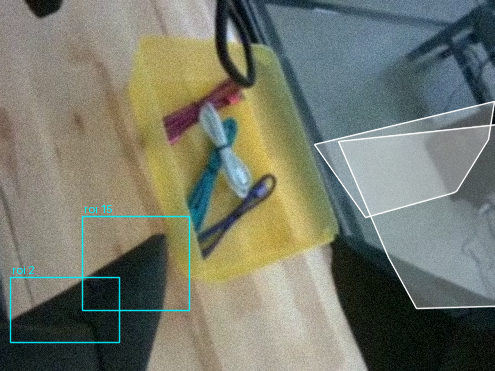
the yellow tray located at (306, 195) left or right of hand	right
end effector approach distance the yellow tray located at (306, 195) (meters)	0.322
